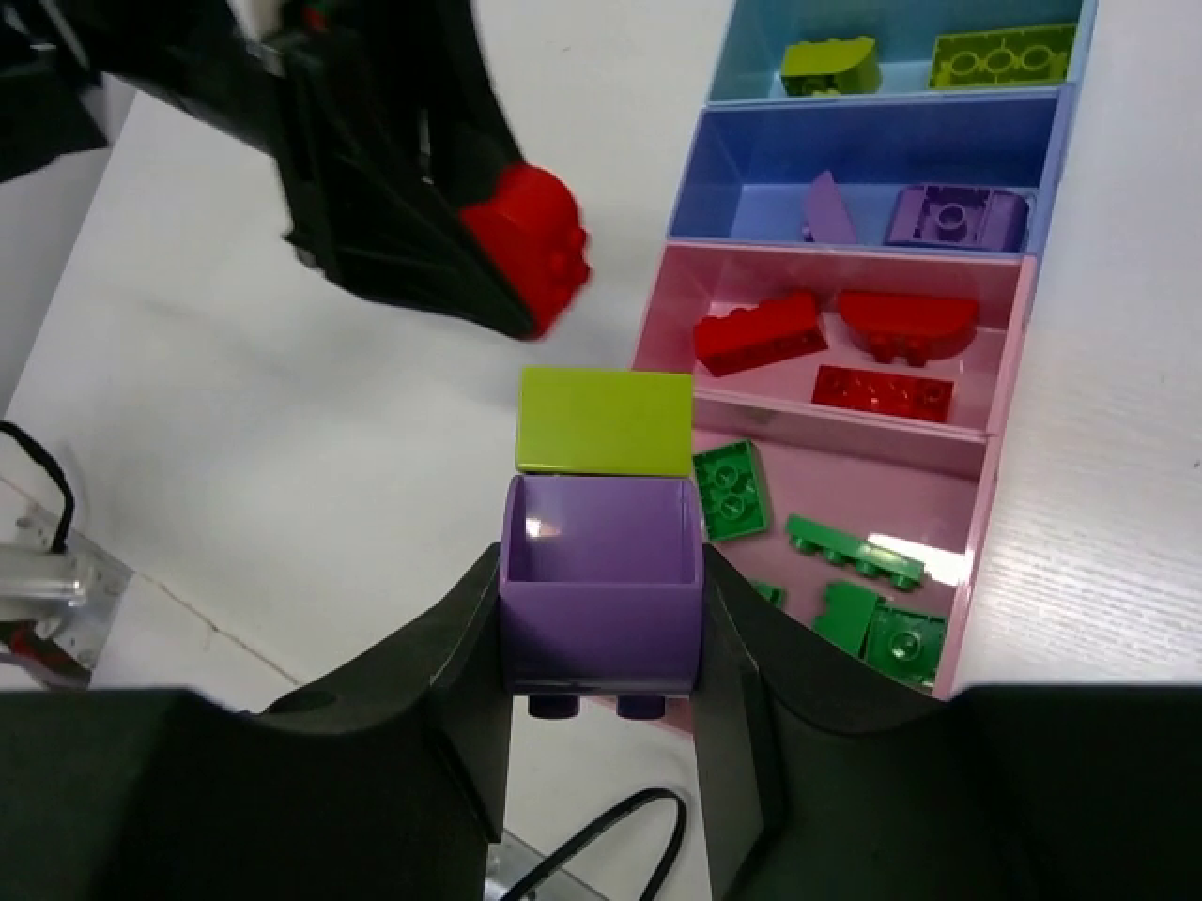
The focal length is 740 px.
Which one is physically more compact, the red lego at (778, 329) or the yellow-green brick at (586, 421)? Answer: The yellow-green brick.
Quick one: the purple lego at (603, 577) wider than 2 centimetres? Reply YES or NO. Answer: YES.
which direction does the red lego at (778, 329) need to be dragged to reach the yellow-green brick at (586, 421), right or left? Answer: Left.
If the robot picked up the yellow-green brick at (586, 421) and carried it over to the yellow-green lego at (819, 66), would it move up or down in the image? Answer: Up.
